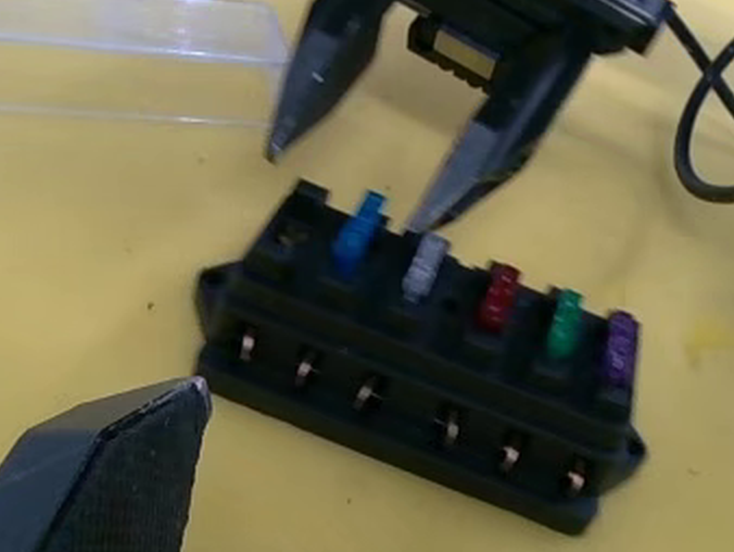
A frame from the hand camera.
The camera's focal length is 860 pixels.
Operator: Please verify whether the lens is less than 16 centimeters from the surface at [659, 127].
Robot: no
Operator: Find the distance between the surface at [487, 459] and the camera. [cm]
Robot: Roughly 19.2 centimeters.
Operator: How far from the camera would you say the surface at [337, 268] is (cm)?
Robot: It's about 19.2 centimeters away.
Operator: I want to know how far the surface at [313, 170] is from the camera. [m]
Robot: 0.249 meters from the camera.
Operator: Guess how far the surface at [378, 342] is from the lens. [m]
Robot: Roughly 0.187 meters.
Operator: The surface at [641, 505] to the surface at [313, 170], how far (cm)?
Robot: Straight line: 12.8 centimeters.
